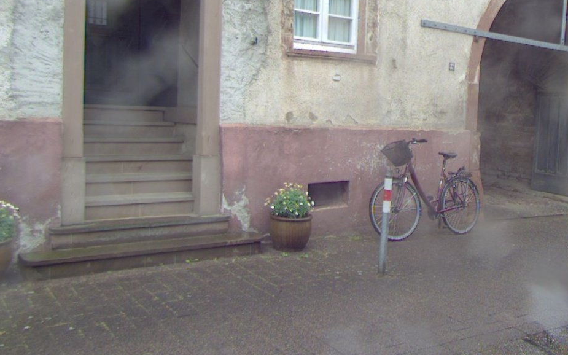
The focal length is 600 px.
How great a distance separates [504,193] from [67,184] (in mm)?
7857

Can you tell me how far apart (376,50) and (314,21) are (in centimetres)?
86

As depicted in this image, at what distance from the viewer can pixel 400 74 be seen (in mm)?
7500

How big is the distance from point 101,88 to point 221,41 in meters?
2.03

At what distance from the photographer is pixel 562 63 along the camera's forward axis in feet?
35.9

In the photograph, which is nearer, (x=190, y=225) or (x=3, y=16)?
(x=3, y=16)

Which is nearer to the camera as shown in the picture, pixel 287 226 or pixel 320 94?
pixel 287 226

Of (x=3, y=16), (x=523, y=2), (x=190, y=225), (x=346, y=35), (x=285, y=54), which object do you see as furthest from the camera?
(x=523, y=2)

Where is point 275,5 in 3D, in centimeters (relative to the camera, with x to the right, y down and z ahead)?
(-9, -180, 653)

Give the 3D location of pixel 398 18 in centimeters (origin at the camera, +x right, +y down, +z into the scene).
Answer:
(144, -192, 741)

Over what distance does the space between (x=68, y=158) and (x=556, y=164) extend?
29.6ft

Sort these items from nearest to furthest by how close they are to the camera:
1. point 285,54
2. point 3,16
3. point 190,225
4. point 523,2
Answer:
1. point 3,16
2. point 190,225
3. point 285,54
4. point 523,2

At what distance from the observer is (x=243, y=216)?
652 cm

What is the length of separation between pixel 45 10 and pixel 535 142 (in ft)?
30.7

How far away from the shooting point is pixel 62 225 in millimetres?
5580

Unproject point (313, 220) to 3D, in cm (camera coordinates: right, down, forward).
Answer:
(35, 46, 695)

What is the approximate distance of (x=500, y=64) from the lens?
486 inches

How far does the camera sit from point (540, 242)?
712cm

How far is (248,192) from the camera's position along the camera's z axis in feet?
21.3

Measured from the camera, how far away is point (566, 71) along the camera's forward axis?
10.9m

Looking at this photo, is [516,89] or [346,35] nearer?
[346,35]

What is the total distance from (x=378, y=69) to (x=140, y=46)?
2972 mm

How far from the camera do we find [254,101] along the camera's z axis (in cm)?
648
